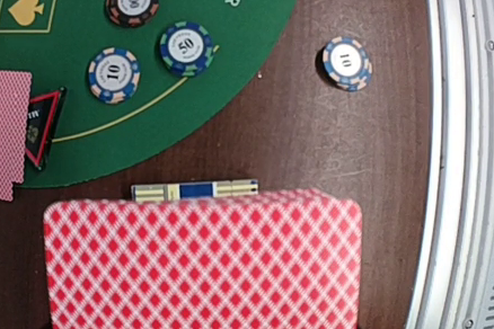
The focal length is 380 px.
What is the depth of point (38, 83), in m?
0.29
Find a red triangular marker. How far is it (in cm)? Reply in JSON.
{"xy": [42, 122], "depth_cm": 27.8}
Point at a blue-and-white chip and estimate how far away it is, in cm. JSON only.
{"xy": [112, 73], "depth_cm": 28.2}
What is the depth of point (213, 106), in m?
0.29
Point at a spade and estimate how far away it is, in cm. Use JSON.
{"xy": [26, 9], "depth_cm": 29.7}
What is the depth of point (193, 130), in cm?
28.9
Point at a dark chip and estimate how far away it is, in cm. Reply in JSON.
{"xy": [132, 1], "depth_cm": 28.6}
